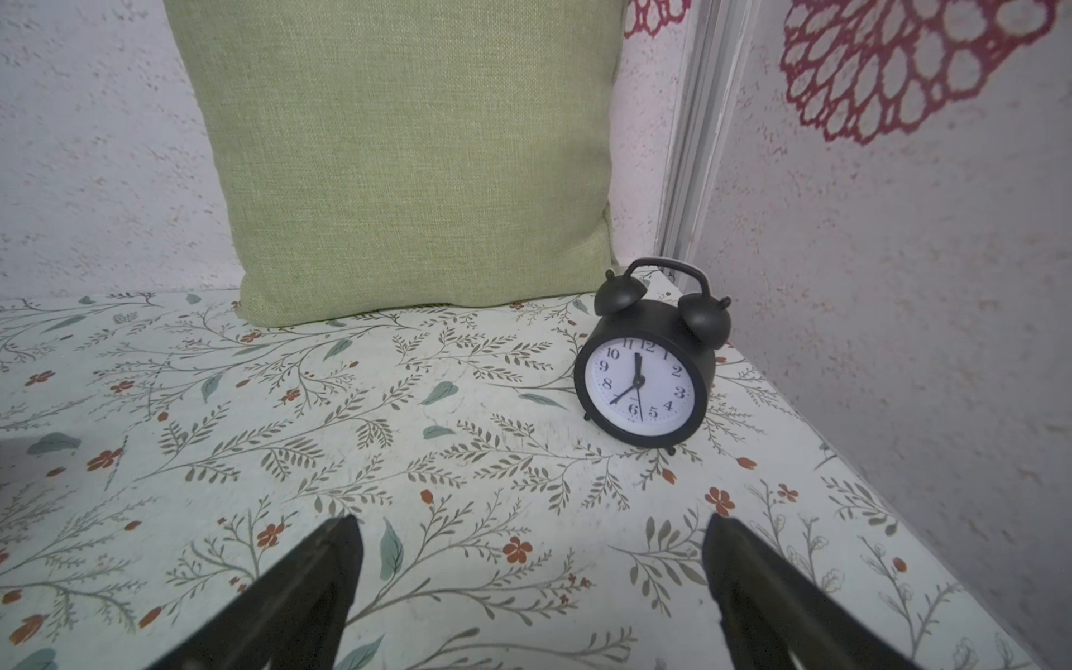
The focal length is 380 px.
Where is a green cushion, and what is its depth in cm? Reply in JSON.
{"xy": [407, 124], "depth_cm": 30.1}
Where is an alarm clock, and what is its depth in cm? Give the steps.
Location: (645, 357)
Opposite edges: (591, 333), (714, 371)
Span in pixels = √((714 − 591)² + (371 − 333)²) = 129 px
True span ≈ 7.8 cm
Depth = focal length × true span ÷ span in pixels = 380 × 7.8 ÷ 129 = 23.0 cm
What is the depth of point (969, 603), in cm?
18.9
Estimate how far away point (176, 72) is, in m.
0.374
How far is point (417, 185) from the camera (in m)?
0.323
